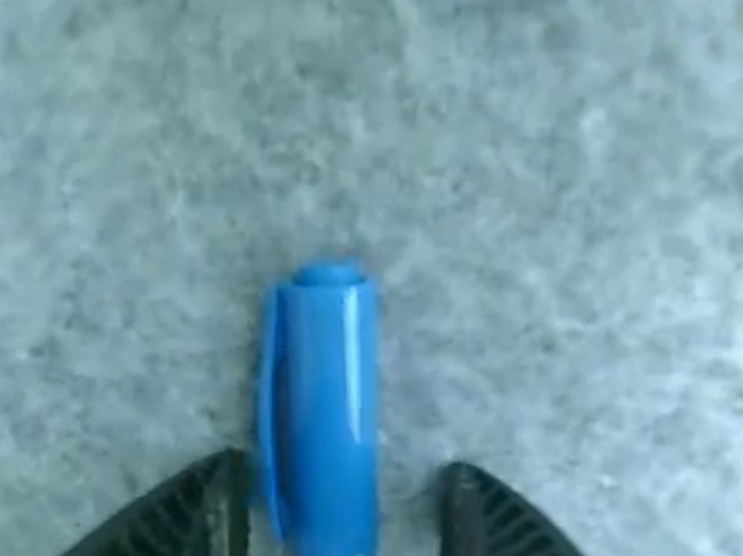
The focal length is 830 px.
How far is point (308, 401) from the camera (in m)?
0.107
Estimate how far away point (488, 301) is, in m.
0.113
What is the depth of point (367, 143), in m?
0.109
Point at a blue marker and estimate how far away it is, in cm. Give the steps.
Location: (317, 379)
Endpoints: (271, 513), (377, 513)
Size in the image = 377 - 271 = 106 px
Physical size: about 1.4 cm
Distance = focal length * physical size / size in the image = 830 * 1.4 / 106 = 11.0 cm
